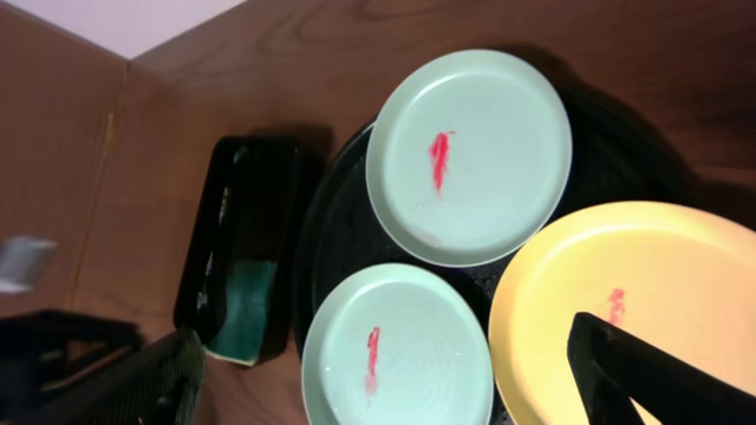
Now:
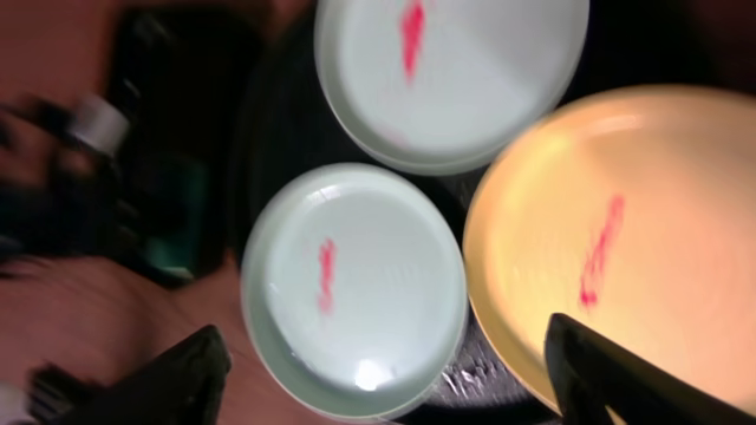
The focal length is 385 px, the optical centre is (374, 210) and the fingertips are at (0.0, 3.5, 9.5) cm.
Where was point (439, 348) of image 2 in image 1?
[474, 423]
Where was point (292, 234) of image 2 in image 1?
[345, 323]
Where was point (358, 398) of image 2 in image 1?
out of view
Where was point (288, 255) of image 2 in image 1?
[341, 342]
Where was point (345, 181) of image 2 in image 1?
[388, 277]
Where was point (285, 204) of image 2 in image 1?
[339, 298]
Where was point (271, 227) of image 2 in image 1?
[327, 317]
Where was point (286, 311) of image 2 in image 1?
[337, 391]
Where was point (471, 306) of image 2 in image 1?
[497, 386]
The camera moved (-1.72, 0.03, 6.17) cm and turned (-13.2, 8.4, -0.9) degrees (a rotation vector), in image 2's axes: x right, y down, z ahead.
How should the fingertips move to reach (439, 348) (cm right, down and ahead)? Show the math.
Match in image 1: (474, 423)
Lens distortion: small
Corrected for the turn = (474, 423) rotated by (13.2, -8.4, 0.9) degrees = (407, 316)
Disparity in x = 407 − 439 = -32 px
Pixels from centre = 407 − 374 = 33 px
Depth = (focal length × move right − pixels from centre × move ahead) / disparity = (385 × (-1.72) − 33 × 6.17) / (-32) = (-662.2 − 203.61) / (-32) = -865.81 / (-32) = 27.1 cm
Right of the camera = (x − centre x) × depth / focal length = (439 − 374) × 27.1 / 385 = 4.6 cm
Down from the camera = (y − centre y) × depth / focal length = (348 − 210) × 27.1 / 385 = 9.7 cm
Offset = (right, down, depth) − fingertips = (4.6, 9.7, 27.1) − (0.0, 3.5, 9.5) = (4.6, 6.2, 17.6) cm
Would closing now pinch that exact spot? no
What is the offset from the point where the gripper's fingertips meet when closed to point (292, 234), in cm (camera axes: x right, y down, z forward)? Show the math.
Match in image 1: (345, 323)
Lens distortion: small
Corrected for the turn = (345, 323) rotated by (13.2, -8.4, 0.9) degrees = (288, 232)
Disparity in x = 288 − 292 = -4 px, too small to triangulate
Depth by eye ≈ 31.5 cm
Right of the camera = (x − centre x) × depth / focal length = (292 − 374) × 31.5 / 385 = -6.7 cm
Down from the camera = (y − centre y) × depth / focal length = (234 − 210) × 31.5 / 385 = 2.0 cm
Offset = (right, down, depth) − fingertips = (-6.7, 2.0, 31.5) − (0.0, 3.5, 9.5) = (-6.7, -1.5, 22.0) cm
Would closing now pinch that exact spot? no
